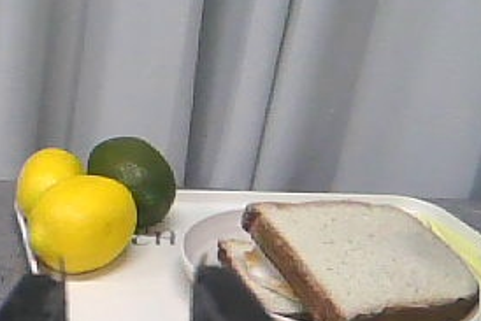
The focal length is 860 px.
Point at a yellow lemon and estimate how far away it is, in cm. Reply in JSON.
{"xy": [81, 223], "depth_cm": 56.6}
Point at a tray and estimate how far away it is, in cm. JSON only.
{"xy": [129, 307], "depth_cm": 55.2}
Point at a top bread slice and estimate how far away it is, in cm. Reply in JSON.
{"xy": [366, 269], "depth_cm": 53.8}
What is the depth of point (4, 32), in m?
0.715
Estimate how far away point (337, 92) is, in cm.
81.5
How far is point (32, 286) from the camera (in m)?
0.112
